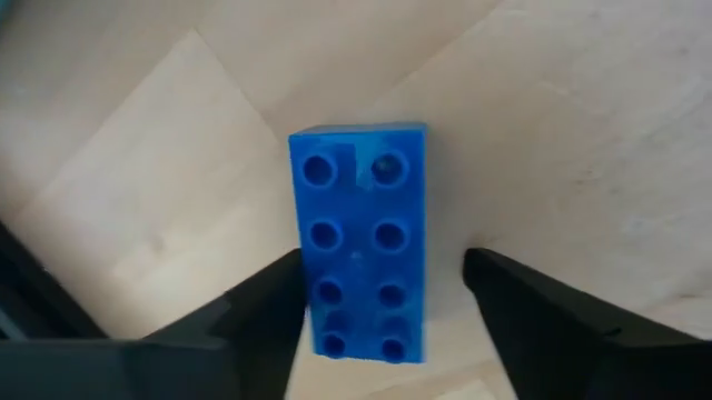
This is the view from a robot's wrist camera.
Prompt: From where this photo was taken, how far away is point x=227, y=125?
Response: 3.6 inches

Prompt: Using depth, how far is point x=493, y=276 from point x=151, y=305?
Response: 4.1 inches

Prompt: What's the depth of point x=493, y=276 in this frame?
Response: 3.5 inches

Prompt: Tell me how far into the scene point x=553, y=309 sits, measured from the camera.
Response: 2.7 inches

